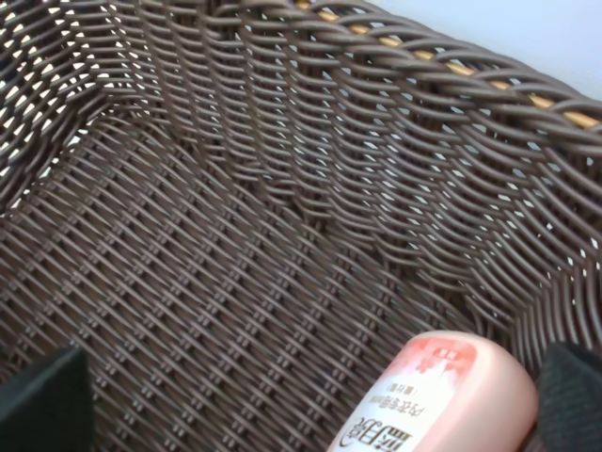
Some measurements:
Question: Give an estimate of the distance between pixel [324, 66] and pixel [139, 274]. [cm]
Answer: 12.9 centimeters

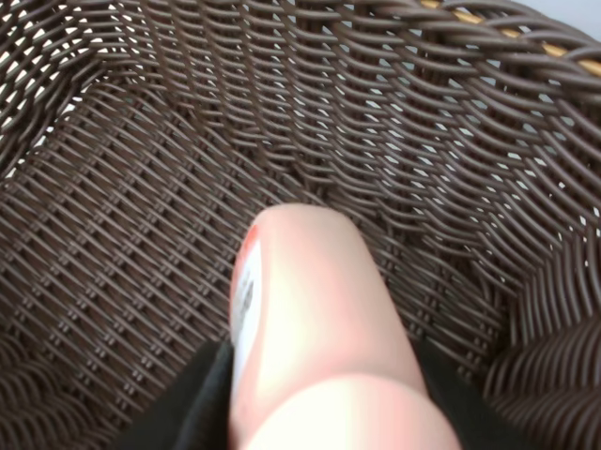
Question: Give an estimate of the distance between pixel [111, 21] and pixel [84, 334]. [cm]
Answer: 13.9 centimeters

